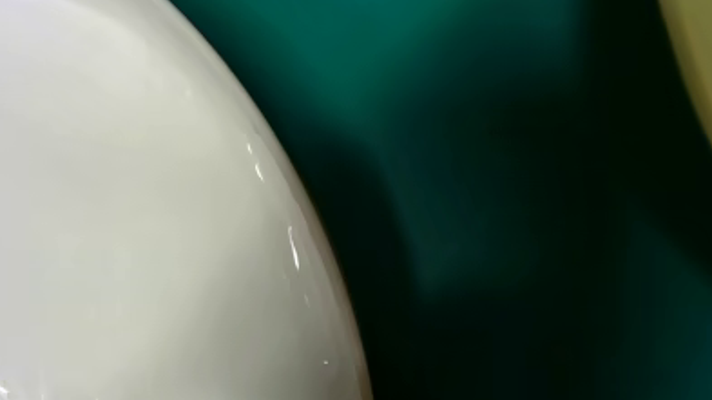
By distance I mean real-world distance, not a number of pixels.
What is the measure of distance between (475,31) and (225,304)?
0.062 m

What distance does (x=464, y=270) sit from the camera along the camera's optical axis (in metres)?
0.093

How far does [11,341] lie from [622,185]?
118mm

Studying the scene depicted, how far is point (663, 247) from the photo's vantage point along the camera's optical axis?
85 millimetres

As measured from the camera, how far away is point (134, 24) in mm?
102

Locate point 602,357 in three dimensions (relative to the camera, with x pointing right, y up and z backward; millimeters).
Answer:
(38, -25, -89)

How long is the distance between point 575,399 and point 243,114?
0.071m

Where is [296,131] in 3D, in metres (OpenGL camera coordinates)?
(-0.010, 0.011, -0.098)

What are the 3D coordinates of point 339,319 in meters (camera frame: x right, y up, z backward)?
(-0.003, -0.020, -0.097)

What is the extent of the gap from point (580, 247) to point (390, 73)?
0.040 m

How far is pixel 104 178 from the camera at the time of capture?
10.9 cm

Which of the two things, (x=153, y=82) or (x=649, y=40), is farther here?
(x=153, y=82)

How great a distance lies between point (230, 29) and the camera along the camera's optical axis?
0.326 feet

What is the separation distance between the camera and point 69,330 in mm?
115

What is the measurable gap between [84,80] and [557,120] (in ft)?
0.268

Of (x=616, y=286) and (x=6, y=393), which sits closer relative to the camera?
(x=616, y=286)

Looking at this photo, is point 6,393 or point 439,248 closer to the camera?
point 439,248

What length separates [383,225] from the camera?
3.75 inches

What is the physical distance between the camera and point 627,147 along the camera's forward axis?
0.277 feet

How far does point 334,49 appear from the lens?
9.5cm
